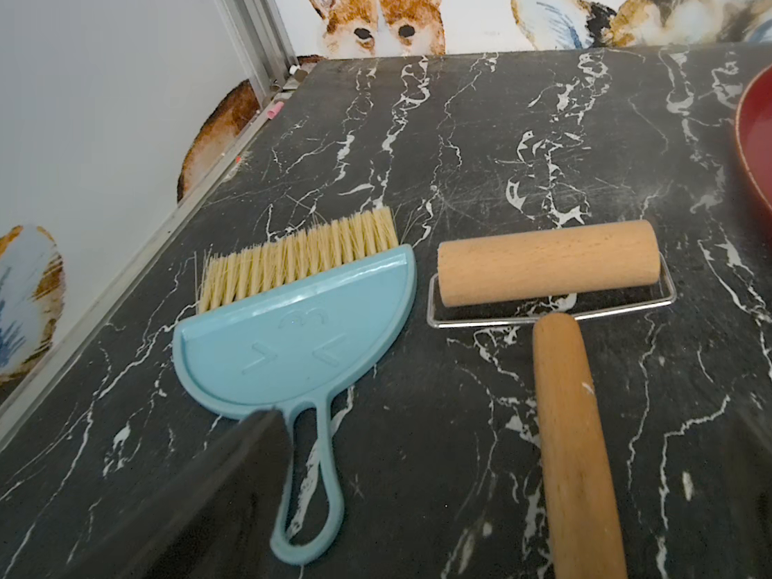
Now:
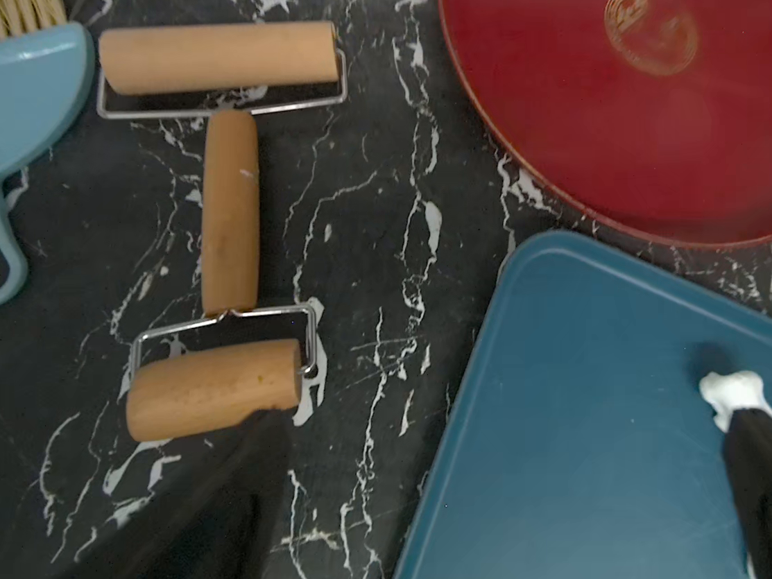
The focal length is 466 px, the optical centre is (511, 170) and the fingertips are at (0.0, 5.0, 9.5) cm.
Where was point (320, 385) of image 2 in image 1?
out of view
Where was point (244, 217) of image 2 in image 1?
[596, 447]
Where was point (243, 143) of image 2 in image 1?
[576, 351]
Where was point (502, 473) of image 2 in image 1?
out of view
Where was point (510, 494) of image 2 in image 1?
out of view
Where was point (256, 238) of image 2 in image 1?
[611, 484]
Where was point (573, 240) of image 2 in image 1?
out of view
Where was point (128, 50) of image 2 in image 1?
[460, 258]
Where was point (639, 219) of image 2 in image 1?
out of view
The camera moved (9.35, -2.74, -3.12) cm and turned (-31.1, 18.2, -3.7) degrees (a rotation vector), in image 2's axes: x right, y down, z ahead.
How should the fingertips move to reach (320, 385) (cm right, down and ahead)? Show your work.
In image 1: out of view, so can't triangulate
Depth ≈ 21.9 cm
Right of the camera ≈ -8.9 cm
Down from the camera ≈ 9.5 cm
From the fingertips = (right, down, depth) - fingertips = (-8.9, 9.5, 21.9) - (0.0, 5.0, 9.5) = (-8.9, 4.5, 12.4) cm
Would closing now pinch that exact spot? no
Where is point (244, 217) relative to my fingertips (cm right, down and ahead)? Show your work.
In image 1: (596, 447)
Lens distortion: small
Without the rotation = (596, 447) rotated by (31.1, -18.2, 3.7) degrees = (434, 165)
Parallax in x = 434 - 244 = 190 px
Pixels from centre = 434 - 511 = -77 px
Depth = (focal length × move right - pixels from centre × move ahead) / parallax = (466 × 9.35 - (-77) × (-3.12)) / 190 = (4357.1 - 240.24) / 190 = 4116.86 / 190 = 21.7 cm
Right of the camera ≈ -12.4 cm
Down from the camera ≈ 2.0 cm
From the fingertips = (right, down, depth) - fingertips = (-12.4, 2.0, 21.7) - (0.0, 5.0, 9.5) = (-12.4, -3.0, 12.2) cm
Would closing now pinch that exact spot? no
